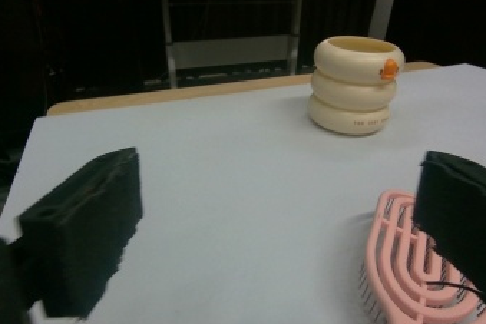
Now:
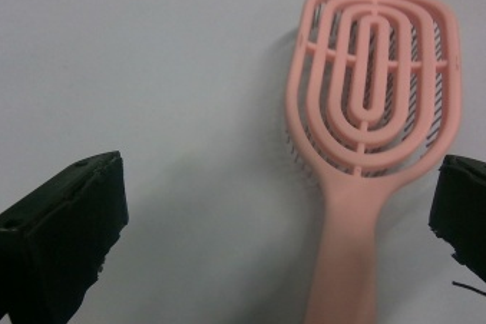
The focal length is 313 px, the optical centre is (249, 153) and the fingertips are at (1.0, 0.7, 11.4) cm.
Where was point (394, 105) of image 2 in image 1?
[448, 277]
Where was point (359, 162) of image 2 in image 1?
[421, 311]
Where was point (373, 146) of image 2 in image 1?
[432, 303]
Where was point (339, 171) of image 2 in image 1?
[405, 314]
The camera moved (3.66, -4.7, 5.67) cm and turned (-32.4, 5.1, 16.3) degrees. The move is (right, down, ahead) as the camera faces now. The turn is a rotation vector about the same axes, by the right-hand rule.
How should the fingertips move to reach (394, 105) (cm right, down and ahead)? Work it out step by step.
Match in image 1: (448, 277)
Lens distortion: small
With the camera's turn undone = (448, 277) rotated by (32.4, -5.1, -16.3) degrees = (410, 41)
Shift in y = 41 - 105 = -64 px
Pixels from centre = 41 - 153 = -112 px
Depth = (focal length * move down - pixels from centre * move ahead) / shift = (313 * (-4.7) - (-112) * 5.67) / (-64) = (-1471.1 - (-635.04)) / (-64) = -836.06 / (-64) = 13.1 cm
Right of the camera = (x - centre x) * depth / focal length = (394 - 249) * 13.1 / 313 = 6.1 cm
Down from the camera = (y - centre y) * depth / focal length = (105 - 153) * 13.1 / 313 = -2.0 cm
From the fingertips = (right, down, depth) - fingertips = (6.1, -2.0, 13.1) - (1.0, 0.7, 11.4) = (5.1, -2.7, 1.7) cm
Between the fingers? no
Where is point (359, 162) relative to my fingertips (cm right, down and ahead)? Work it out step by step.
Match in image 1: (421, 311)
Lens distortion: small
With the camera's turn undone = (421, 311) rotated by (32.4, -5.1, -16.3) degrees = (385, 78)
Shift in y = 78 - 162 = -84 px
Pixels from centre = 78 - 153 = -75 px
Depth = (focal length * move down - pixels from centre * move ahead) / shift = (313 * (-4.7) - (-75) * 5.67) / (-84) = (-1471.1 - (-425.25)) / (-84) = -1045.85 / (-84) = 12.5 cm
Right of the camera = (x - centre x) * depth / focal length = (359 - 249) * 12.5 / 313 = 4.4 cm
Down from the camera = (y - centre y) * depth / focal length = (162 - 153) * 12.5 / 313 = 0.4 cm
From the fingertips = (right, down, depth) - fingertips = (4.4, 0.4, 12.5) - (1.0, 0.7, 11.4) = (3.4, -0.3, 1.1) cm
Between the fingers? maybe
